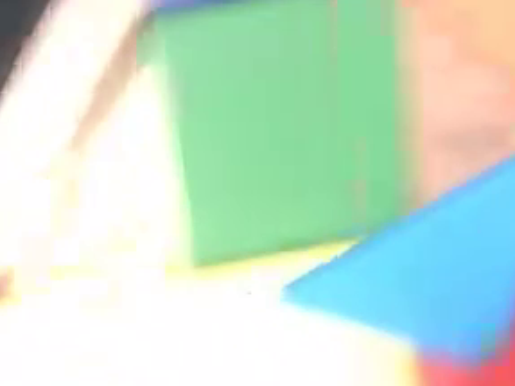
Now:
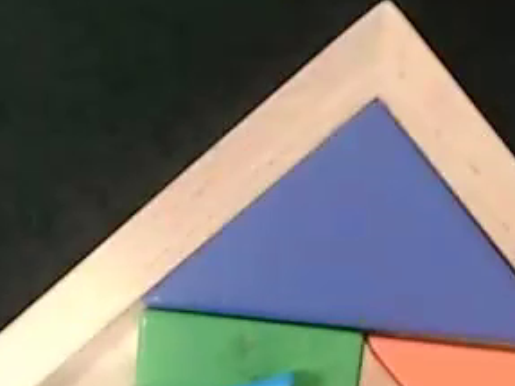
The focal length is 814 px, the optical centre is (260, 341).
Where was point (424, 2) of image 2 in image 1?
out of view
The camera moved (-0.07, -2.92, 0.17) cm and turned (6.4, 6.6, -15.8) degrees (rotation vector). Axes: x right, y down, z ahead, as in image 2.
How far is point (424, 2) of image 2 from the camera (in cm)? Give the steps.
Same point in image 1: out of view, so can't triangulate
Depth by eye: about 11.3 cm
